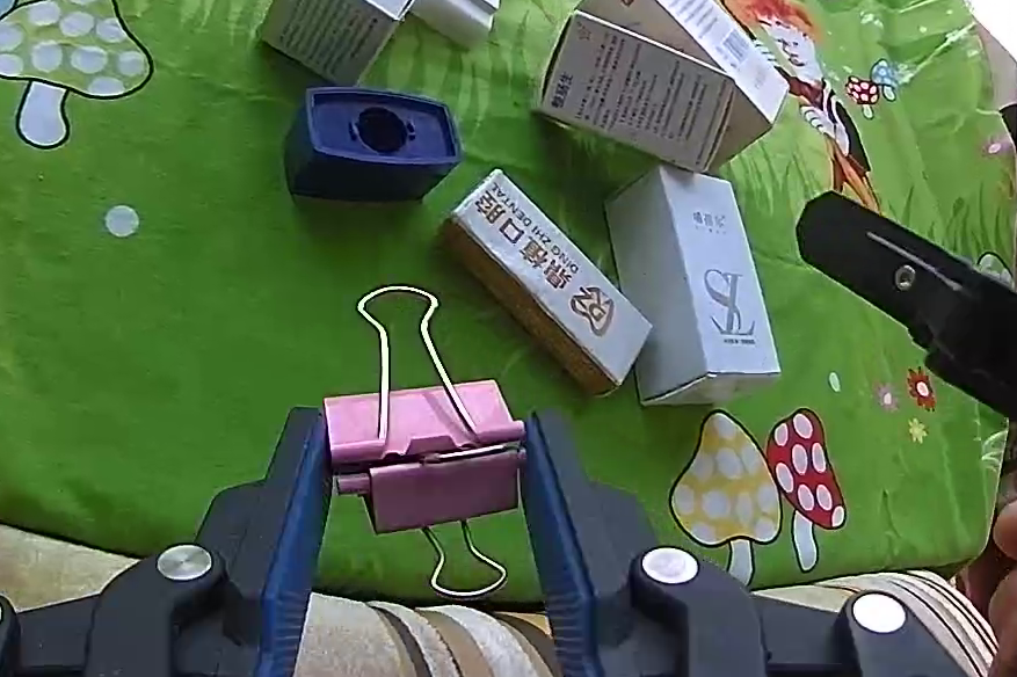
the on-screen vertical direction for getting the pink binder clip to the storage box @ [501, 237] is up
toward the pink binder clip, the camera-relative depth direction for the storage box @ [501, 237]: closer
